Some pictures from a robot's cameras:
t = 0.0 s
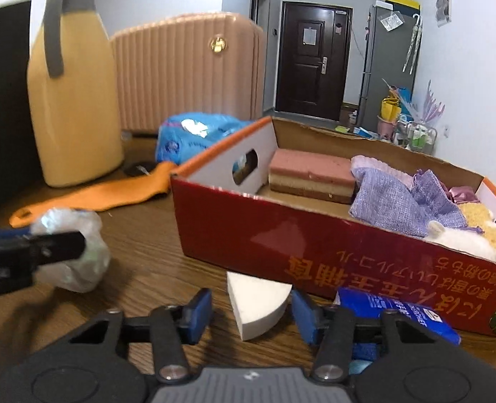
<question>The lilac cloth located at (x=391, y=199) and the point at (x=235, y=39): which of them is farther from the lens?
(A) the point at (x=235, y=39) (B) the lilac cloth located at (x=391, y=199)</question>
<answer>(A) the point at (x=235, y=39)</answer>
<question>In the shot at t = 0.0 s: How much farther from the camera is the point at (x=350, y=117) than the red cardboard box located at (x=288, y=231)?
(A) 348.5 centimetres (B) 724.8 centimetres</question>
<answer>(A) 348.5 centimetres</answer>
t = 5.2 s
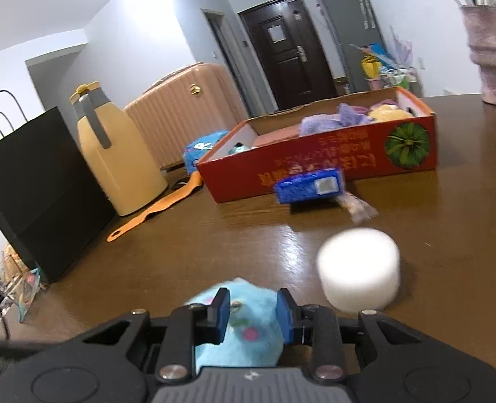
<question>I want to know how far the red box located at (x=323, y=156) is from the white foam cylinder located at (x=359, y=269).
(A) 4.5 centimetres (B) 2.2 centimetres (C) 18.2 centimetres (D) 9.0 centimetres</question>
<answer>(C) 18.2 centimetres</answer>
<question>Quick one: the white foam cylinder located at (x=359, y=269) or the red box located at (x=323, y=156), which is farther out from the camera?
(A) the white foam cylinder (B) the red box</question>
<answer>(B) the red box</answer>
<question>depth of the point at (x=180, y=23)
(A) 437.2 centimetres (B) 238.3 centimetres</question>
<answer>(B) 238.3 centimetres</answer>
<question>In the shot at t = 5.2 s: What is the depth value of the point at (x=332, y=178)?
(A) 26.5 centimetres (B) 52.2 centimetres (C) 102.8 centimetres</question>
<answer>(A) 26.5 centimetres</answer>
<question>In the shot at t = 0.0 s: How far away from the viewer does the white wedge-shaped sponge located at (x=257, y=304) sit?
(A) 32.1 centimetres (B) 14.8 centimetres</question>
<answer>(B) 14.8 centimetres</answer>
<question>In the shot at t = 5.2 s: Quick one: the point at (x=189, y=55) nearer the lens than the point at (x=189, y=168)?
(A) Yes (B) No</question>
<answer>(B) No</answer>
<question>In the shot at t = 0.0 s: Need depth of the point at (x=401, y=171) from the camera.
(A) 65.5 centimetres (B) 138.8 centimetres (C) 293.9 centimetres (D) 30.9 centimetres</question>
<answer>(D) 30.9 centimetres</answer>
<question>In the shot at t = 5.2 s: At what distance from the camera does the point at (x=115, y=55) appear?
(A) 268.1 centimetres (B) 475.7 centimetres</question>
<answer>(A) 268.1 centimetres</answer>
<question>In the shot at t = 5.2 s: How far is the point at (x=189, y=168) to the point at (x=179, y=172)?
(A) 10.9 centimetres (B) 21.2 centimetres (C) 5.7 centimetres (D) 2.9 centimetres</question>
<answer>(A) 10.9 centimetres</answer>
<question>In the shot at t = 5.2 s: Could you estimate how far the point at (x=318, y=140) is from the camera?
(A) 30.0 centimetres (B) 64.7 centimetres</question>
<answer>(A) 30.0 centimetres</answer>
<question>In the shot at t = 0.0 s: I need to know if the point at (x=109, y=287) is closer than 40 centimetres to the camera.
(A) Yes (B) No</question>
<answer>(A) Yes</answer>
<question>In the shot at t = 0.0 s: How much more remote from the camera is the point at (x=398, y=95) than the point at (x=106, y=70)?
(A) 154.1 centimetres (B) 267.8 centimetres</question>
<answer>(A) 154.1 centimetres</answer>
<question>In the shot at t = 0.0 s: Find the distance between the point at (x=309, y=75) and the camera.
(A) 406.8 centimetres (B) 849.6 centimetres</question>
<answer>(A) 406.8 centimetres</answer>
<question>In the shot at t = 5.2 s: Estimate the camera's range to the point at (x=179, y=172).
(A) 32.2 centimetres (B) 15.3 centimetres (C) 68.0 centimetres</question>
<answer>(C) 68.0 centimetres</answer>
